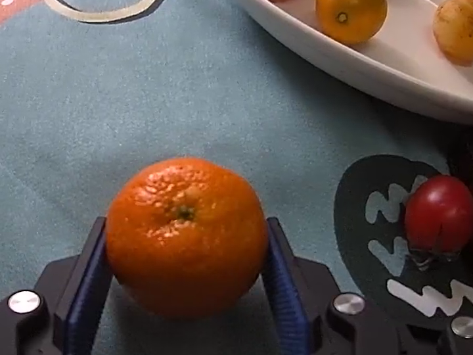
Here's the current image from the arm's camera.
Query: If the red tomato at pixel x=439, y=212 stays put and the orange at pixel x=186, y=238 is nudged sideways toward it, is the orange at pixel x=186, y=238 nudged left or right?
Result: Right
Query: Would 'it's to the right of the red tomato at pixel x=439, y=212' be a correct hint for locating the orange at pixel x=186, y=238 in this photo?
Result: No
